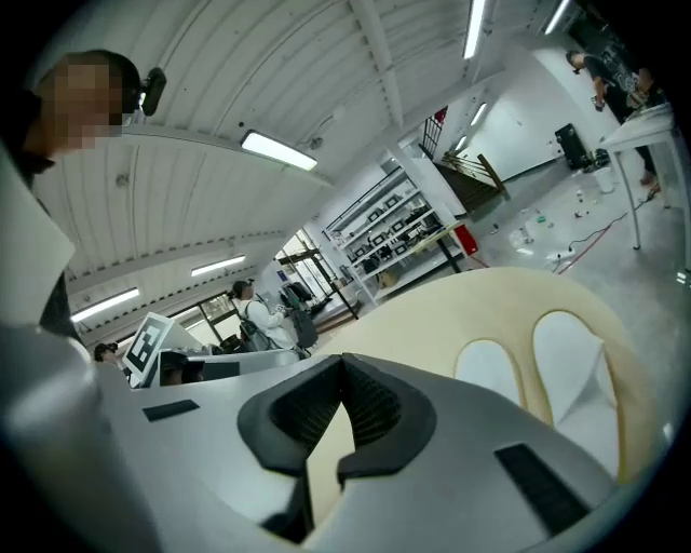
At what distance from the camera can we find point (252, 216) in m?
2.93

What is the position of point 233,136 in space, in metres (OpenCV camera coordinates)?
(-1.199, -1.534, 1.303)

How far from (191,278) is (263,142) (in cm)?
360.8

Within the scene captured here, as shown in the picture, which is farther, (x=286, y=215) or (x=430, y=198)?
(x=286, y=215)

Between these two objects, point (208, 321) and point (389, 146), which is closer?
point (389, 146)

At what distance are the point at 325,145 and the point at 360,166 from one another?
107.0cm

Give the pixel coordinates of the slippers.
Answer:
(491, 371)

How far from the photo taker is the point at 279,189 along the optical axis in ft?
8.98

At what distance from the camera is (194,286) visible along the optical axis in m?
3.51

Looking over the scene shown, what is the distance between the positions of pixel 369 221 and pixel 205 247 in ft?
10.52

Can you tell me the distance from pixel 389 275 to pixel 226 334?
4.58 meters

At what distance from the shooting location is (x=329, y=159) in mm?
2782

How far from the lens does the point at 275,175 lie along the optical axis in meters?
2.34

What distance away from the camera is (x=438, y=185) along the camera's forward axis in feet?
12.94

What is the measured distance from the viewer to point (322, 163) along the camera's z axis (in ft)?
9.11

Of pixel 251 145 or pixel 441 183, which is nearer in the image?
pixel 251 145

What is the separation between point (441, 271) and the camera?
2.71 metres

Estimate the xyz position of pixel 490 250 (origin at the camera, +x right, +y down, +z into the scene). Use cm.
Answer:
(228.7, -36.6, 198.1)
